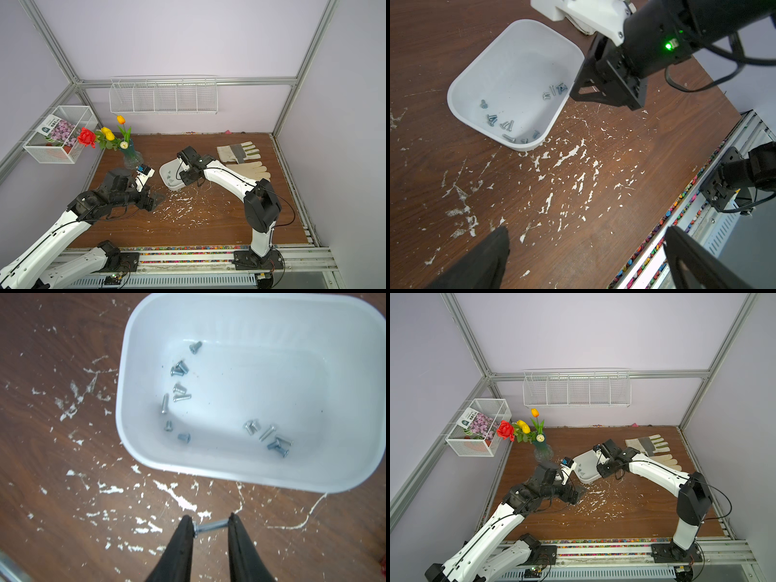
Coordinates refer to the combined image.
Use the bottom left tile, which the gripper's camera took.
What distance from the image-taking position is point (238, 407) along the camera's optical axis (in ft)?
0.669

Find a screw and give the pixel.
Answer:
[214, 525]

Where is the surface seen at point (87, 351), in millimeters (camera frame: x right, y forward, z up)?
(-149, 243, 114)

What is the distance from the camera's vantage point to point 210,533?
0.710ft

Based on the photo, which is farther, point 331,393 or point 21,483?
point 21,483

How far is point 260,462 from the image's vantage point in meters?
0.200

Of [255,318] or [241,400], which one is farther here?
[241,400]

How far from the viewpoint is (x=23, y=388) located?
0.856ft

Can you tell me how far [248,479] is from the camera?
0.470 feet

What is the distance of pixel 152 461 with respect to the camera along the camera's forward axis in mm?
161

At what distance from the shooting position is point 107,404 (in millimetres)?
239

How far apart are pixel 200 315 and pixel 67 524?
312mm

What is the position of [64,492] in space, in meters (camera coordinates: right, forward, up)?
(-0.182, 0.253, -0.073)

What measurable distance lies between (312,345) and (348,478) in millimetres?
146

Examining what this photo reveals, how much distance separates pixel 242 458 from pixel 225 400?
0.074 m

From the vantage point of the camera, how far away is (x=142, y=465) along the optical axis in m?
0.231

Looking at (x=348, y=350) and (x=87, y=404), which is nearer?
(x=348, y=350)

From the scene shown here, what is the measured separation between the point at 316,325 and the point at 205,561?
0.292m
